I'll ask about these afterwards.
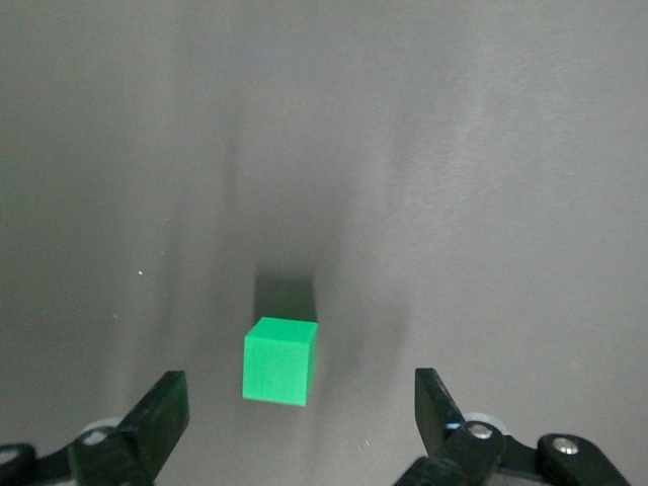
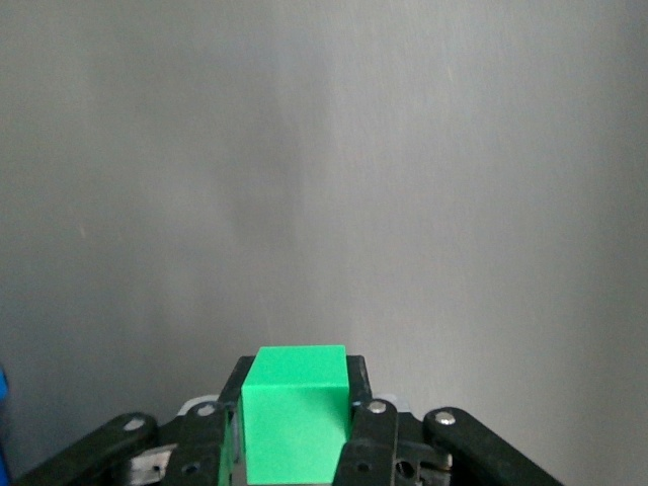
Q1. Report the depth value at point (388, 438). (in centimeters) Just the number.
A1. 10.0

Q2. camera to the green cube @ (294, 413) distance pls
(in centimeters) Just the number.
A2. 13.2

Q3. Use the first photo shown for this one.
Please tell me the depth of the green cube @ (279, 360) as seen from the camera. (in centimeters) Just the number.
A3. 19.6

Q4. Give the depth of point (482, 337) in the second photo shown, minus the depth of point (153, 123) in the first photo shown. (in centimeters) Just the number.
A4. 4.1

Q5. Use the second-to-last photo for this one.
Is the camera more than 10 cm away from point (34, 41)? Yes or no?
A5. yes

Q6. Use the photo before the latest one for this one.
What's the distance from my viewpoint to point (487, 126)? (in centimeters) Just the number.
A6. 21.4

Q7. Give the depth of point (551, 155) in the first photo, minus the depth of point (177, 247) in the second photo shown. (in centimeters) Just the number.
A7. -4.9

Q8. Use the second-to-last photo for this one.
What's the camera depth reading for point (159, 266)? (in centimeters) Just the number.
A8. 24.3

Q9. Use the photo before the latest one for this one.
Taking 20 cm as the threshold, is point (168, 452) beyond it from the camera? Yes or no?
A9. no

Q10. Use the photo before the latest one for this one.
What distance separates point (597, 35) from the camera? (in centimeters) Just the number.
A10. 20.2

